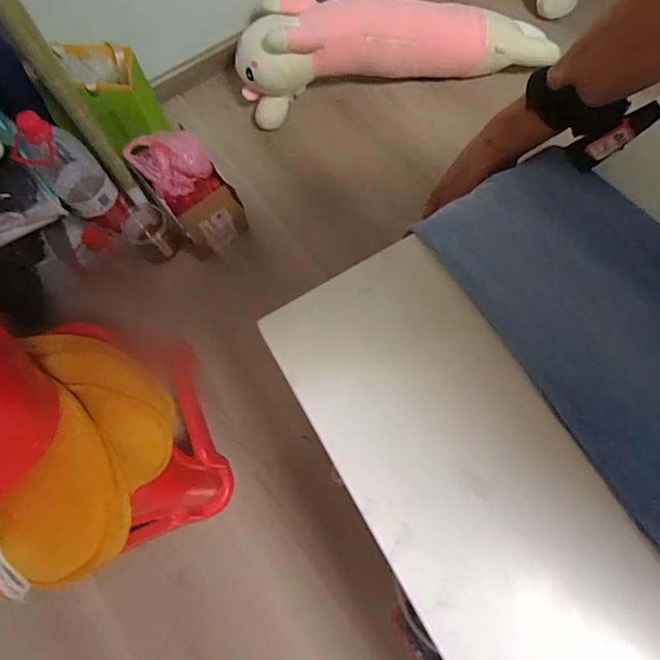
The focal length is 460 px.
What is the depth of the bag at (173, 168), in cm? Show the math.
Edge pixels: (139, 136), (191, 193)
Actual span ≈ 14.3 cm
Span in the image = √((191 − 139)² + (193 − 136)²) = 77 px
Distance from the camera = focal length × actual span ÷ span in the image = 460 × 14.3 ÷ 77 = 85.4 cm
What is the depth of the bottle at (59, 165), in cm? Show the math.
Edge pixels: (16, 117), (110, 211)
Actual span ≈ 21.8 cm
Span in the image = √((110 − 16)² + (211 − 117)²) = 133 px
Distance from the camera = focal length × actual span ÷ span in the image = 460 × 21.8 ÷ 133 = 75.4 cm
